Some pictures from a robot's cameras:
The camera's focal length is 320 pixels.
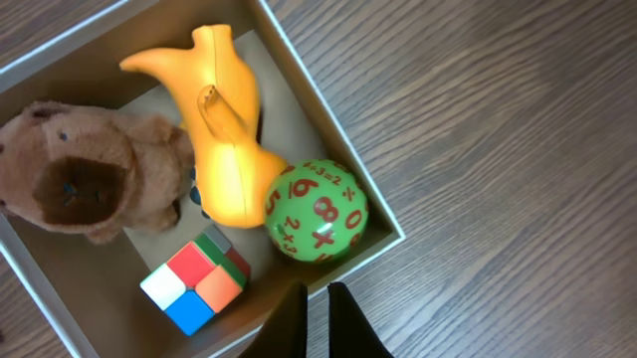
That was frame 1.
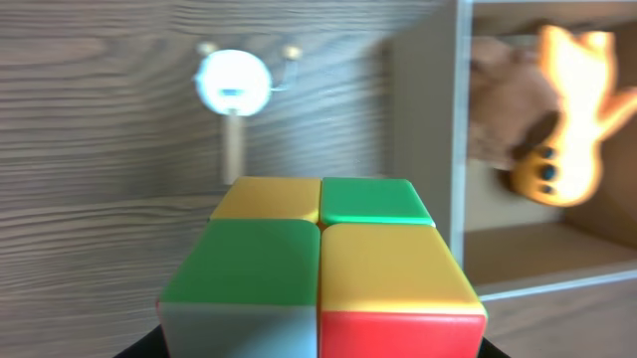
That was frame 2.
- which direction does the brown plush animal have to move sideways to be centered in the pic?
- Left
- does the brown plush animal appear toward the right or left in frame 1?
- Left
